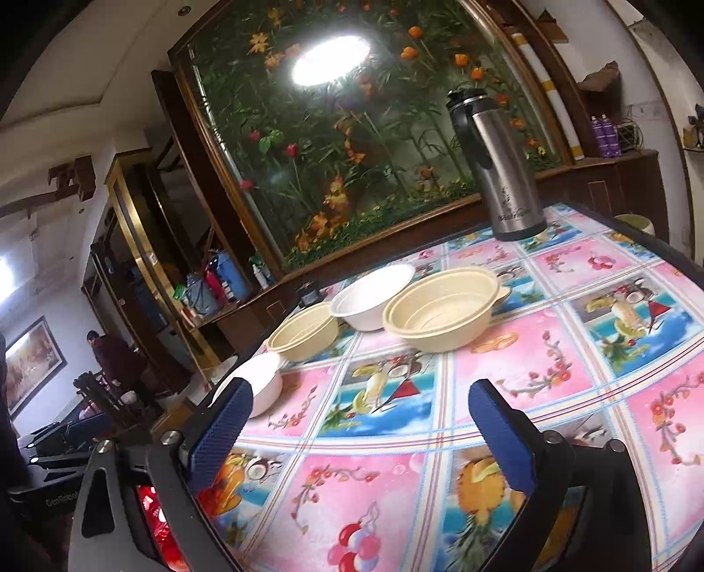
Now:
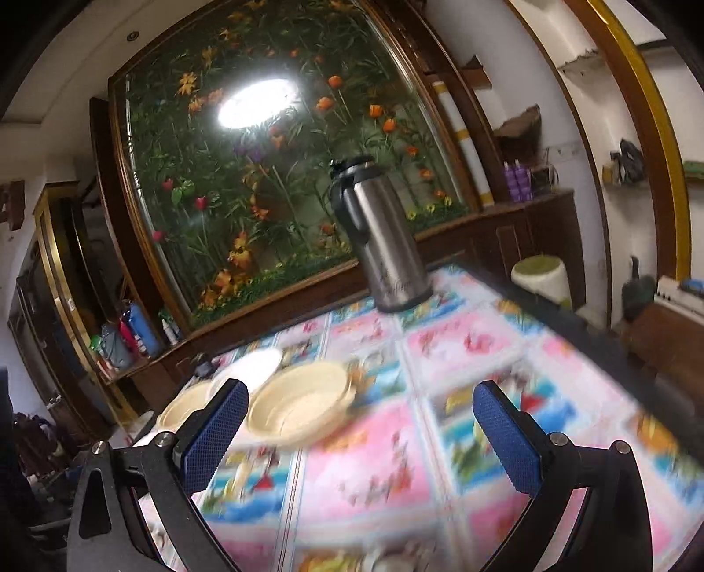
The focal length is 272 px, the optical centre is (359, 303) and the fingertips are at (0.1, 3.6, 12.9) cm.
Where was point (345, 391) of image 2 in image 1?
[496, 291]
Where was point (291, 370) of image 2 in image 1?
[429, 278]
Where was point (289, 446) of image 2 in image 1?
[433, 351]
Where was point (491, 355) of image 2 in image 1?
[615, 272]
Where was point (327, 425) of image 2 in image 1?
[478, 325]
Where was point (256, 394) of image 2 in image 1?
[393, 302]
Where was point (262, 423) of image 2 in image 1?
[403, 326]
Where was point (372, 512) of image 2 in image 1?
[537, 403]
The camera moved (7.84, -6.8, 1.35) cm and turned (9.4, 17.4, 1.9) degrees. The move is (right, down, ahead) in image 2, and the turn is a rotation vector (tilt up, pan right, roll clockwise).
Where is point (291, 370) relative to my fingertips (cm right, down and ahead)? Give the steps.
Match in image 1: (429, 278)
Lens distortion: too large to triangulate
Depth ≈ 37.2 cm
Right of the camera ≈ -9.8 cm
Down from the camera ≈ 9.7 cm
From the fingertips = (right, down, depth) - fingertips = (-9.8, 9.7, 37.2) - (0.1, 3.6, 12.9) = (-9.9, 6.1, 24.3) cm
Between the fingers? no
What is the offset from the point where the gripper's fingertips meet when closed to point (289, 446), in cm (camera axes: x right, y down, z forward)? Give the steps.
Match in image 1: (433, 351)
Lens distortion: too large to triangulate
Depth ≈ 26.4 cm
Right of the camera ≈ -7.7 cm
Down from the camera ≈ 15.9 cm
From the fingertips = (right, down, depth) - fingertips = (-7.7, 15.9, 26.4) - (0.1, 3.6, 12.9) = (-7.8, 12.3, 13.5) cm
Between the fingers? no
